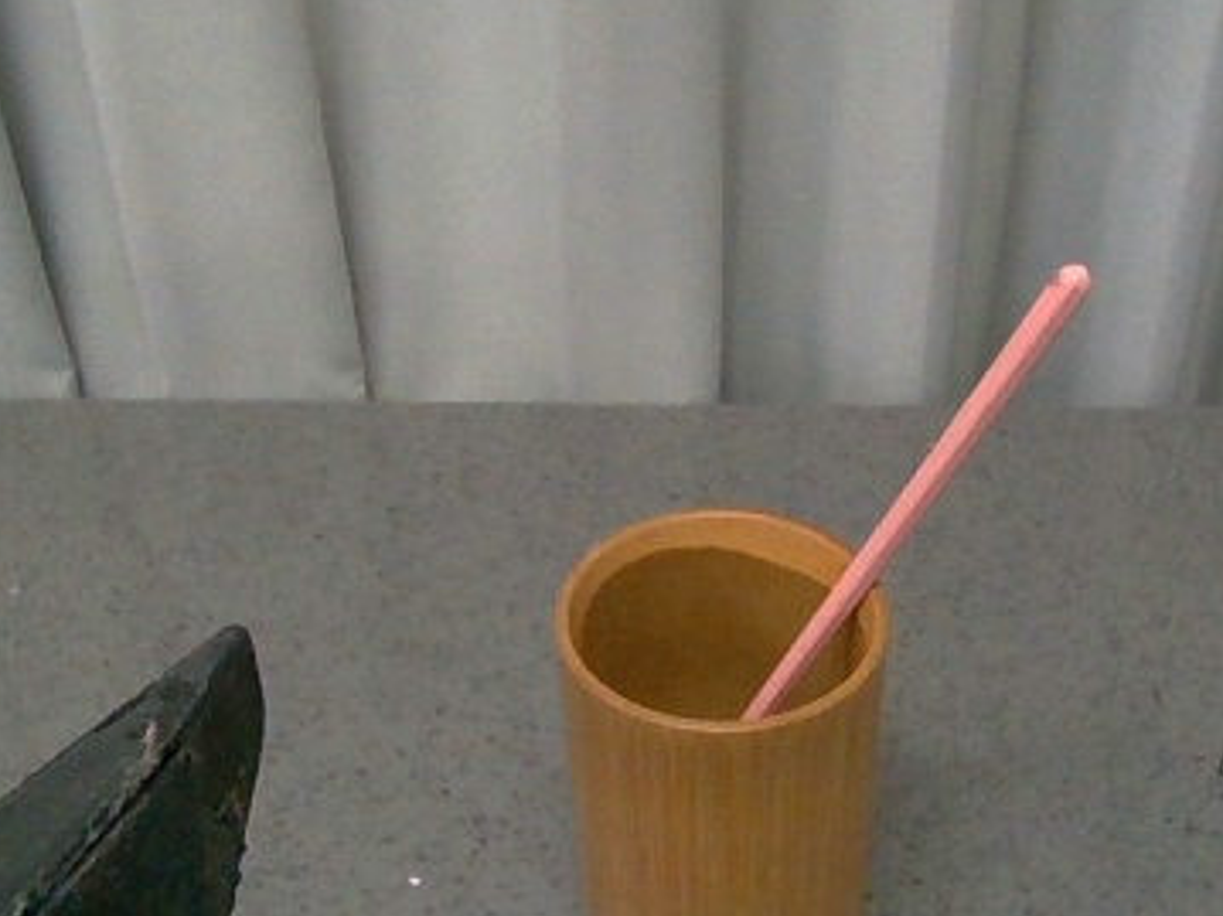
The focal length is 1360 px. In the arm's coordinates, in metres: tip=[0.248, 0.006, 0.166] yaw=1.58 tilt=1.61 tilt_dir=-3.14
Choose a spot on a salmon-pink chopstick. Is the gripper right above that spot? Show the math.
Salmon-pink chopstick: pixel (1071, 284)
Where the gripper would land: below the picture
Gap right in the picture ≈ 0.077 m
Gap up in the picture ≈ 0.196 m
Picture right, in the arm's axes = (cos(yaw), sin(yaw)) = (cos(1.58), sin(1.58)) = (-0.009, 1.000)
Picture up, in the arm's axes = (-sin(yaw), cos(yaw)) = (-1.000, -0.009)
Move = gap right * picture right + gap up * picture up = 0.077 * (-0.009, 1.000) + 0.196 * (-1.000, -0.009) = (-0.197, 0.075) m
New position = tip + move = (0.248, 0.006) + (-0.197, 0.075) = (0.051, 0.081) m
Distance to move = sqrt((-0.197)^2 + 0.075^2) = 0.211 m
Lined up (within 0.02 m)? 0.211 >= 0.02, so no
